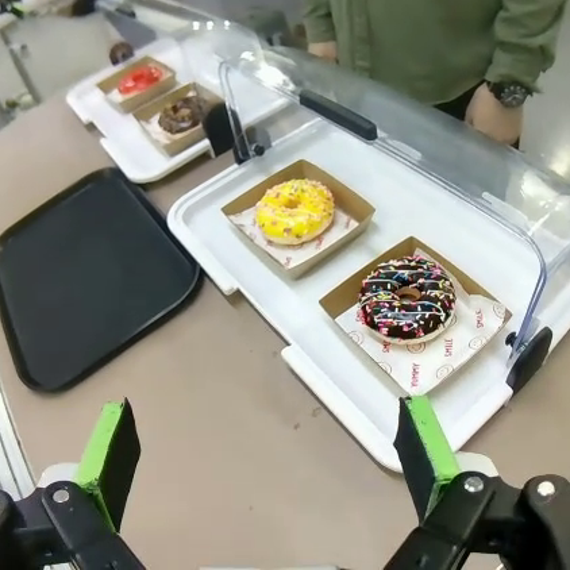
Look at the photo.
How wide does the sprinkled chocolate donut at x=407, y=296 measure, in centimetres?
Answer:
9.0 cm.
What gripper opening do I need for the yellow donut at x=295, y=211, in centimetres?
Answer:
8.8 cm.
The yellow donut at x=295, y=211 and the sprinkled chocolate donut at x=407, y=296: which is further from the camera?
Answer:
The yellow donut.
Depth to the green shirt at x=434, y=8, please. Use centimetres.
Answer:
59.1 cm.
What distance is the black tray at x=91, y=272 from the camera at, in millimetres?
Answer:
623 mm.
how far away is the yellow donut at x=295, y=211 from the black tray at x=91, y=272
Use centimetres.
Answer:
29.1 cm.
